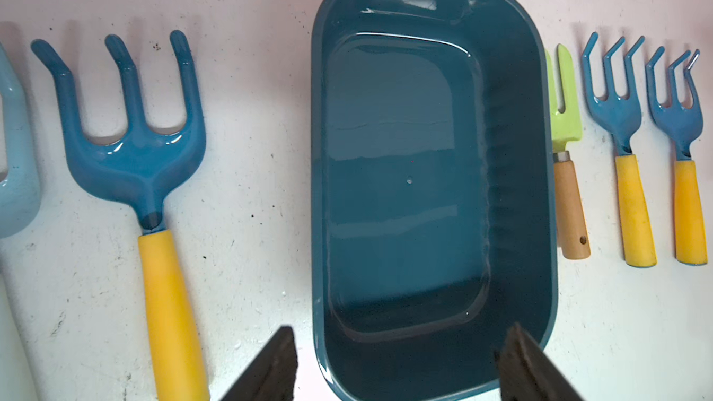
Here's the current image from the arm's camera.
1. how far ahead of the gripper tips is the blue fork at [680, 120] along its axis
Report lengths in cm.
29.7 cm
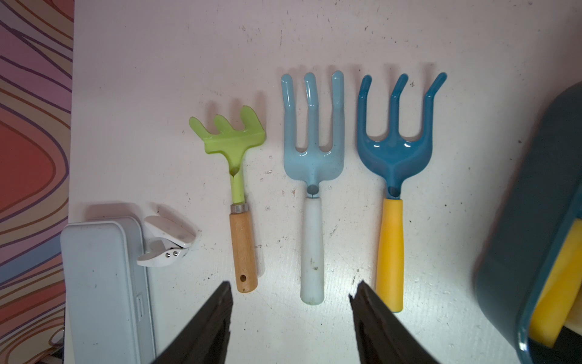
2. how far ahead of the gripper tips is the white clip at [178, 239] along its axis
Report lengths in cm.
11.1 cm
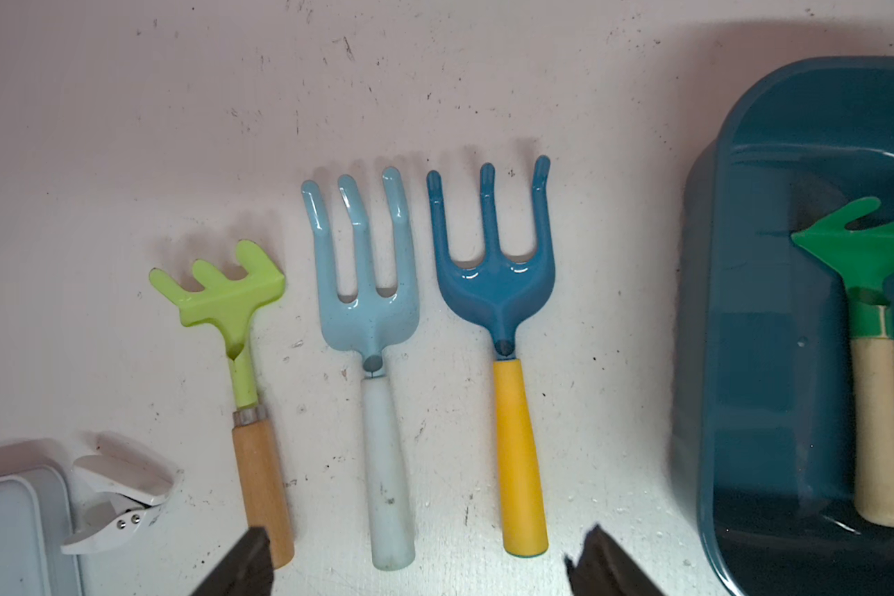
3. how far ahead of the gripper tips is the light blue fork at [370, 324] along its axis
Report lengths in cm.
18.6 cm
